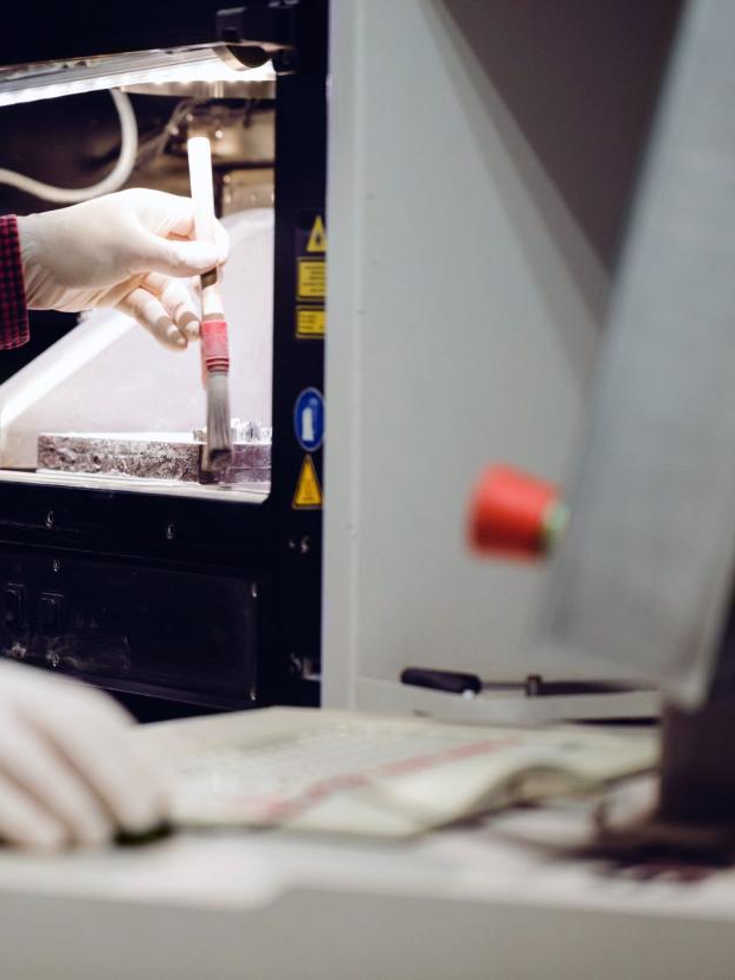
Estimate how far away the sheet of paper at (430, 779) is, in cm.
187.6
